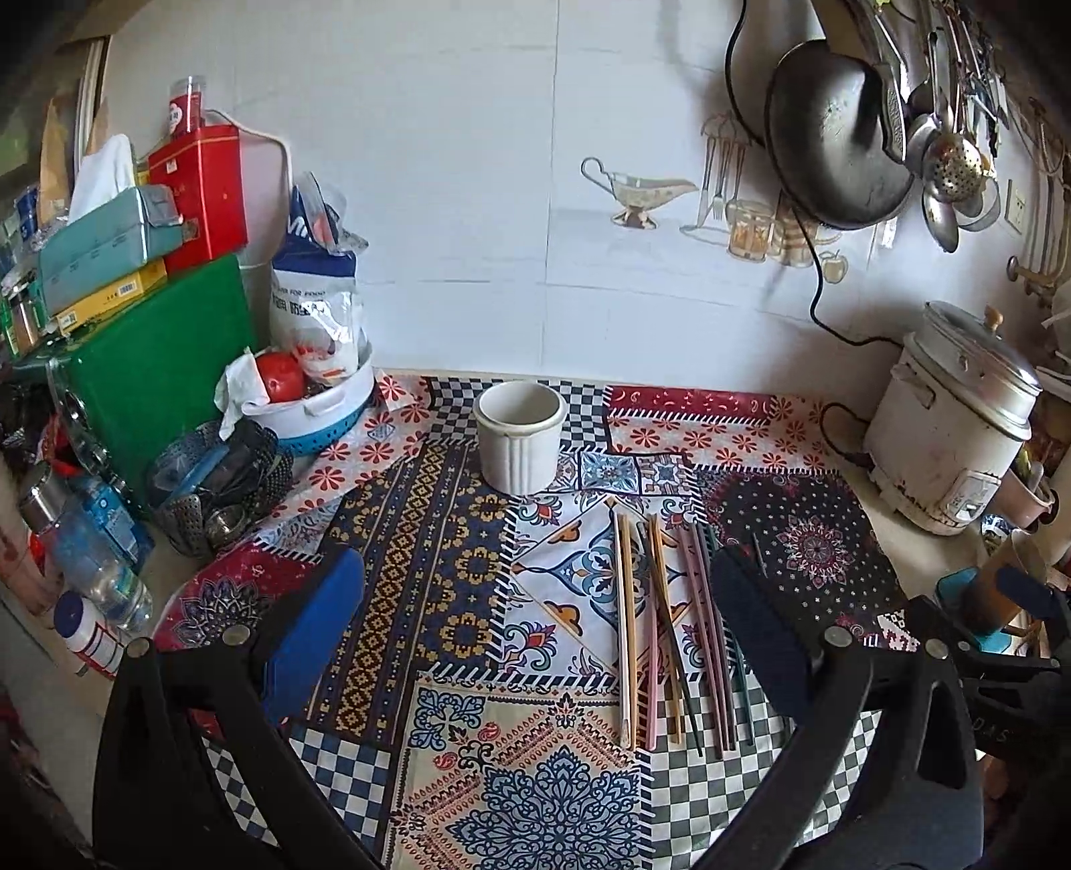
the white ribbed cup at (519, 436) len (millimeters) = 123
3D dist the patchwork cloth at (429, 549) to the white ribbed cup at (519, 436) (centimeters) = 14.0
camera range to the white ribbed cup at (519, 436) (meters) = 0.381
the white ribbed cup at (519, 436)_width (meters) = 0.084
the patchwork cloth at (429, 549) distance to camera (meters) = 0.376
